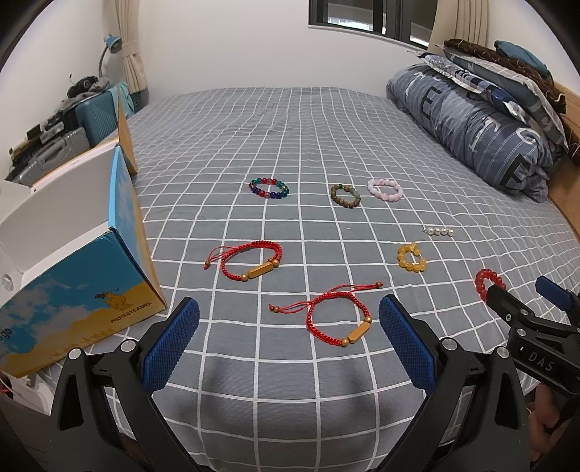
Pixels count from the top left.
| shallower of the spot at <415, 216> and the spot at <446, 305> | spot at <446, 305> |
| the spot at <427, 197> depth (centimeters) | 37.2 |
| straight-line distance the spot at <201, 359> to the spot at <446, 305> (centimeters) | 27.1 |
